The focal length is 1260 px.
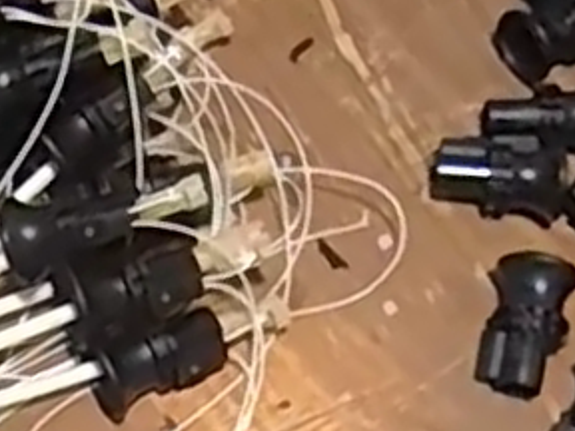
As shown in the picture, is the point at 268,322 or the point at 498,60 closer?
the point at 268,322

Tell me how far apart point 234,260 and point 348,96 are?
0.107 meters

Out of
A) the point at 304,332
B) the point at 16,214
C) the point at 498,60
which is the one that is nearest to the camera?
the point at 16,214

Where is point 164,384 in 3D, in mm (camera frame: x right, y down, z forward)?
(-42, 58, 430)

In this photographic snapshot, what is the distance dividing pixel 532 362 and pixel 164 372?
0.126 meters

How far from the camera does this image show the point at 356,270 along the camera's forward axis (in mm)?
470

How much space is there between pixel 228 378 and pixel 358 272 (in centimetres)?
6.4

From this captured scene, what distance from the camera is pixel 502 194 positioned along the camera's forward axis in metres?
0.472

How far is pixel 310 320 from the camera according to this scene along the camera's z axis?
0.460m

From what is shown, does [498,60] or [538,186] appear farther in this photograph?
[498,60]

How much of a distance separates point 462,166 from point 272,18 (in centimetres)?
10.6

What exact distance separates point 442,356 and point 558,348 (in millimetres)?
41

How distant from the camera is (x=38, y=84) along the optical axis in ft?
1.357

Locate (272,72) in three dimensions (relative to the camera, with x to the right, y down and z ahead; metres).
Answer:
(-0.006, -0.057, 0.507)

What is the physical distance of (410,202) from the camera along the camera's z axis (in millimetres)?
483

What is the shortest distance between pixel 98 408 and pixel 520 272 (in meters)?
0.155

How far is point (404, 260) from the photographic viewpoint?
0.472 metres

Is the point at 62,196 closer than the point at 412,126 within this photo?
Yes

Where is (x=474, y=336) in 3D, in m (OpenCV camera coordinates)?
(0.067, 0.043, 0.463)

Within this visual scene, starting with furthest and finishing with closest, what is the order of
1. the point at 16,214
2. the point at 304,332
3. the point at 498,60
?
the point at 498,60 > the point at 304,332 > the point at 16,214

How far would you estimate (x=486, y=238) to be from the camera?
482mm

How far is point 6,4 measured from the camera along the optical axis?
41.9cm

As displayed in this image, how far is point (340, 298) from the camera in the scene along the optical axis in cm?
46.6
